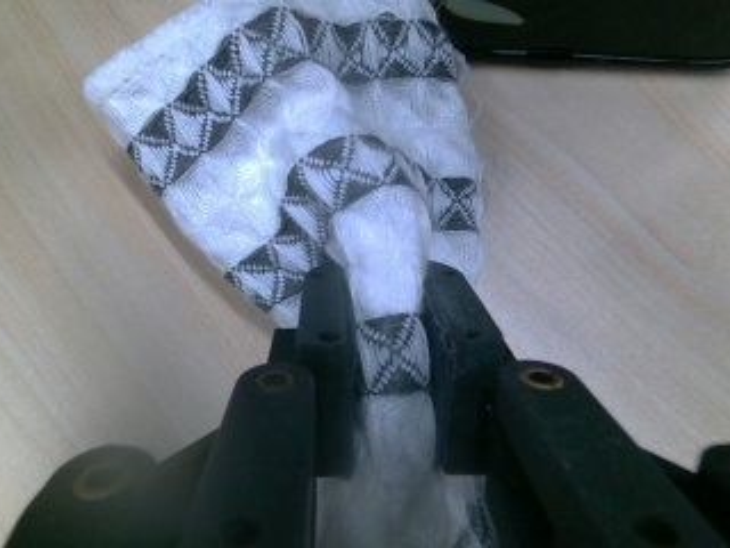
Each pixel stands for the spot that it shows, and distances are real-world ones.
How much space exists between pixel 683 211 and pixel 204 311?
126 mm

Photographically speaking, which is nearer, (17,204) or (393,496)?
(393,496)

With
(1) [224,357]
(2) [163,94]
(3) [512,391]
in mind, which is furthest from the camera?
(1) [224,357]

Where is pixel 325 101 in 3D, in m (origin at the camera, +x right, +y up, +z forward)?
(-0.007, 0.030, 0.086)

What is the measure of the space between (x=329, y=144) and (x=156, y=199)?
72 millimetres

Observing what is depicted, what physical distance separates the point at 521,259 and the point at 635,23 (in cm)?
7.4

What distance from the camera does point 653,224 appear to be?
0.430 feet

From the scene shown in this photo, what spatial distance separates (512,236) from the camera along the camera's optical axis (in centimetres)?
13.0

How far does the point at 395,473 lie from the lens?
75mm

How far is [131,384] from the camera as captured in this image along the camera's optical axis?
0.398ft

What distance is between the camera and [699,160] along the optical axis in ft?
0.444

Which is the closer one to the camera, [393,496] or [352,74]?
[393,496]

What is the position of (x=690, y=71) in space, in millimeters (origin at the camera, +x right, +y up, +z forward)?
(90, 56, 142)

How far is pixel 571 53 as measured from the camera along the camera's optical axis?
0.138 meters

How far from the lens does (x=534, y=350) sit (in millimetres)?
124

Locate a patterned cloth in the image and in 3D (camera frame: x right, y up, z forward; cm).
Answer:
(311, 172), at (-0.9, 1.7, 8.3)

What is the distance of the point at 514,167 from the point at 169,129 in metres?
0.088

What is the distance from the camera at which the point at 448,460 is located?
75mm
